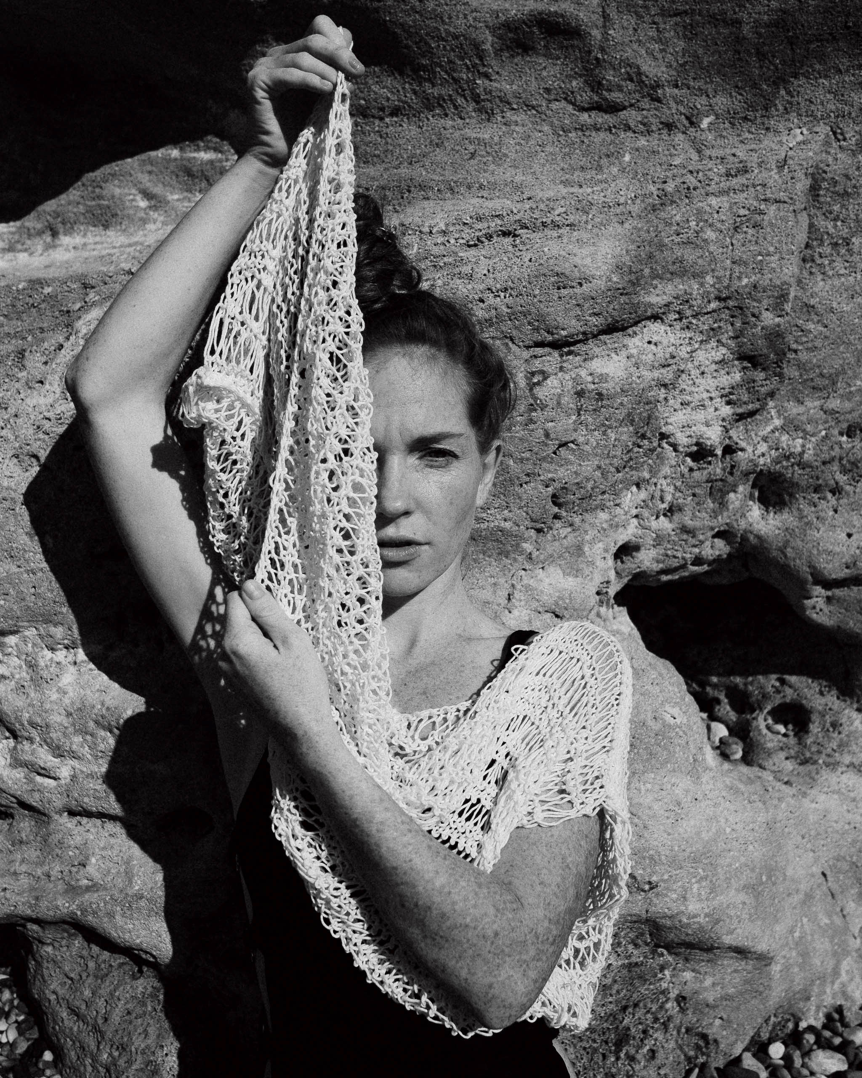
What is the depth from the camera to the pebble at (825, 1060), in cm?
127.0
